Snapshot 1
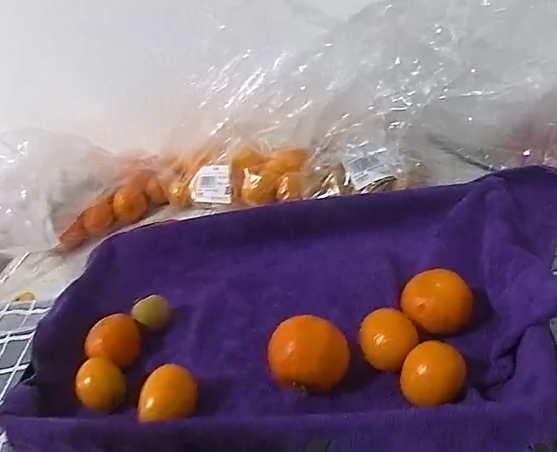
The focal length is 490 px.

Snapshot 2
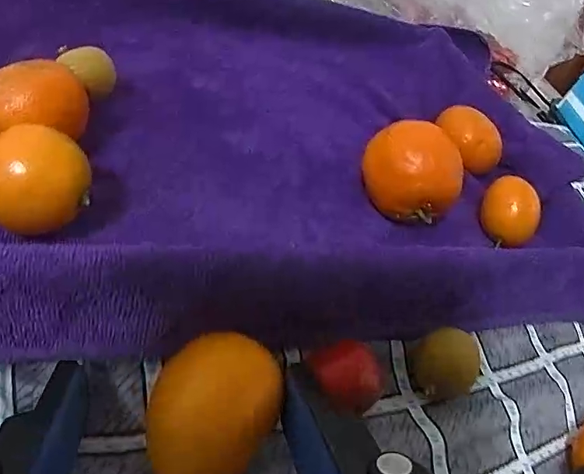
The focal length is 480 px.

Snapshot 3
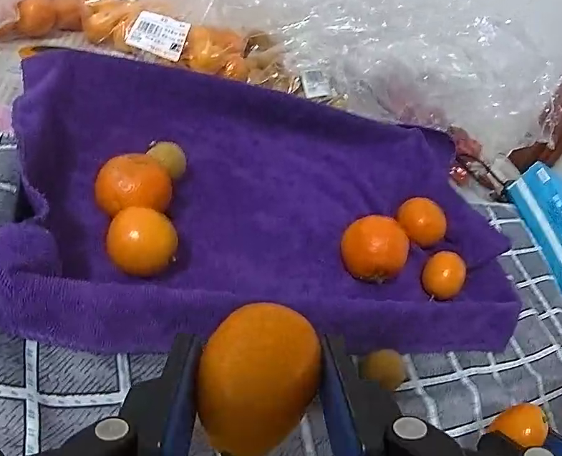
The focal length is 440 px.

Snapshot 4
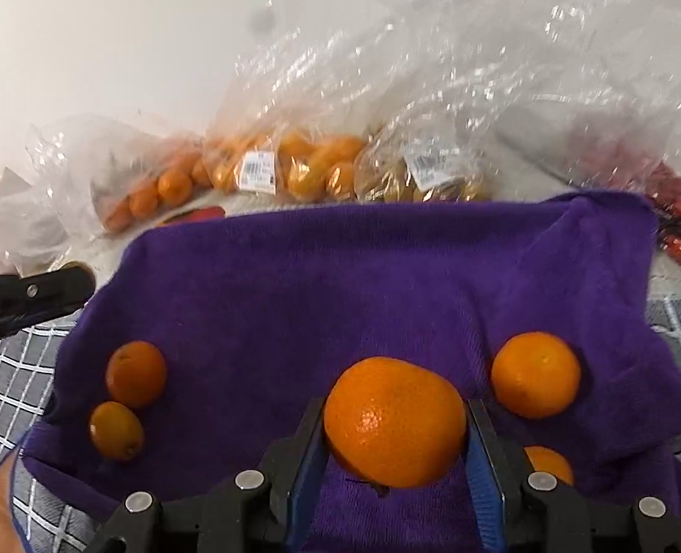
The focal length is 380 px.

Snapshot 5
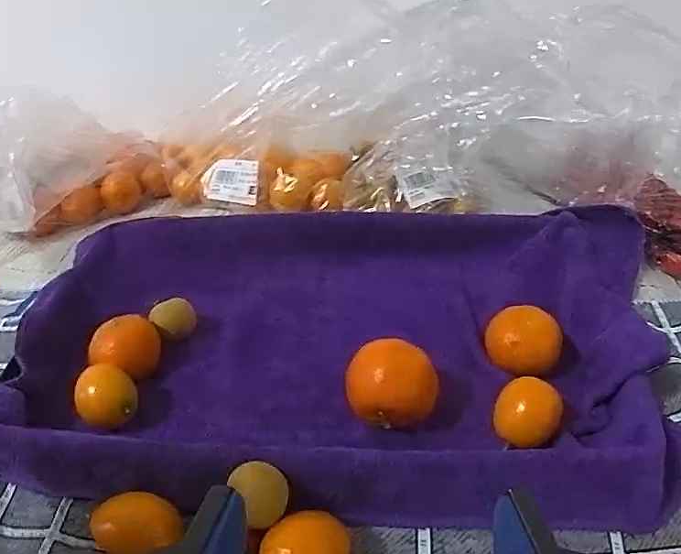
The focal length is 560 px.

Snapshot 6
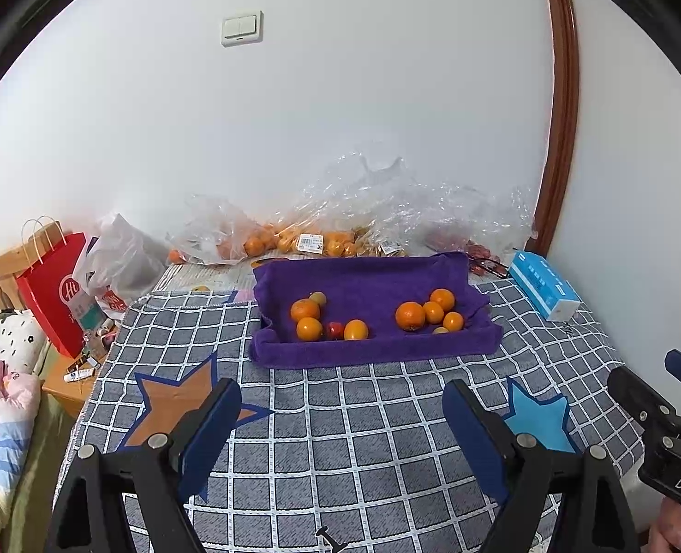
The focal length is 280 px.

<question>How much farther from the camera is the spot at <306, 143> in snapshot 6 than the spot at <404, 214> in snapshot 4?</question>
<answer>331 millimetres.</answer>
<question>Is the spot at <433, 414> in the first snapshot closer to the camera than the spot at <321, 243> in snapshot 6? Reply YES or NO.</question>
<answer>YES.</answer>
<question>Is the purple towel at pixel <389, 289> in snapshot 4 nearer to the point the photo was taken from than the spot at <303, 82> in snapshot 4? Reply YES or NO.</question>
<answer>YES.</answer>
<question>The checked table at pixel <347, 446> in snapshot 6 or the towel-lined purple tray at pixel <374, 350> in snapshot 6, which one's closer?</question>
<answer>The checked table.</answer>
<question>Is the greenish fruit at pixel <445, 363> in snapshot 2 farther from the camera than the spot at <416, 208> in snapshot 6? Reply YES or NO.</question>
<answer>NO.</answer>
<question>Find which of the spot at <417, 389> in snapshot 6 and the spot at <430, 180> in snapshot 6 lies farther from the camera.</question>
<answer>The spot at <430, 180> in snapshot 6.</answer>
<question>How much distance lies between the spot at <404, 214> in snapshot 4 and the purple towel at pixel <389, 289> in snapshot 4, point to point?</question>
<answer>49 millimetres.</answer>
